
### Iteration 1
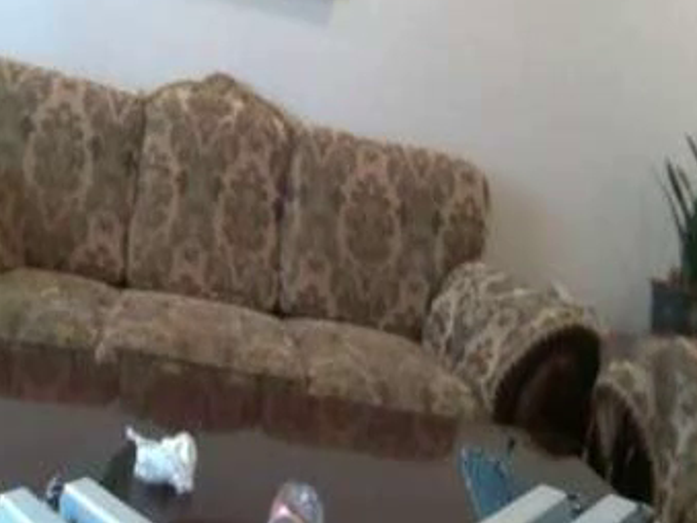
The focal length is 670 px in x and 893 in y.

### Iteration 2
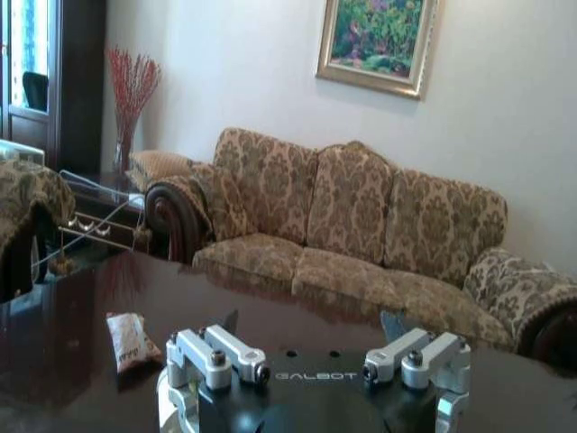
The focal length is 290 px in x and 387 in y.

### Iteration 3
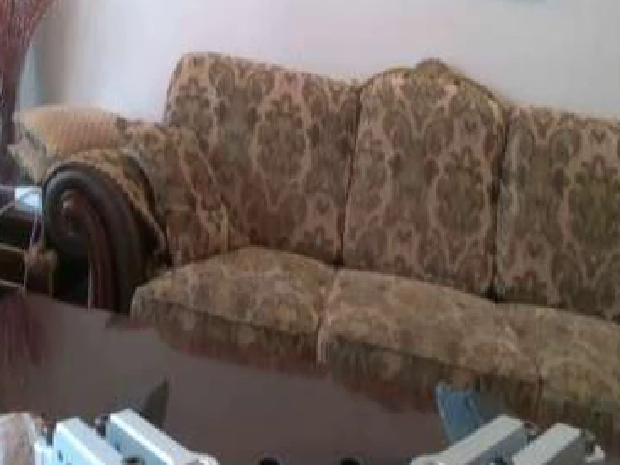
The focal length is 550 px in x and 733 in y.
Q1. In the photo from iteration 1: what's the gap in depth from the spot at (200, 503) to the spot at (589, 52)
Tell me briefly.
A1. Around 2.04m, I think.

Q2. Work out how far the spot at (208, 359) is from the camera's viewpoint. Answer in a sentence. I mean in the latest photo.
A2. I'd say 1.04m.

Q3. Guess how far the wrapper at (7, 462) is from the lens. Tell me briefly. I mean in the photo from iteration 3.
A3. Around 0.58m.

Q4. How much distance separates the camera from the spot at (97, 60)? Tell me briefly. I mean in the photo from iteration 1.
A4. Somewhere near 2.53m.

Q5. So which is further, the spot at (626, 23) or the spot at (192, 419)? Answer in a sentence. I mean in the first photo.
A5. The spot at (626, 23) is farther.

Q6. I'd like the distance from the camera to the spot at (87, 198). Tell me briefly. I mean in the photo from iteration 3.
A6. 1.57m.

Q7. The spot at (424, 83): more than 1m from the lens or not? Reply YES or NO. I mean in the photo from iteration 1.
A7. YES

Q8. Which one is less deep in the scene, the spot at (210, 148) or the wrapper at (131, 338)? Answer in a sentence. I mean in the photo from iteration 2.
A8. The wrapper at (131, 338) is closer to the camera.

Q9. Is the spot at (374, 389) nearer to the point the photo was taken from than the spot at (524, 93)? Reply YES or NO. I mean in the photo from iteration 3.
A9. YES

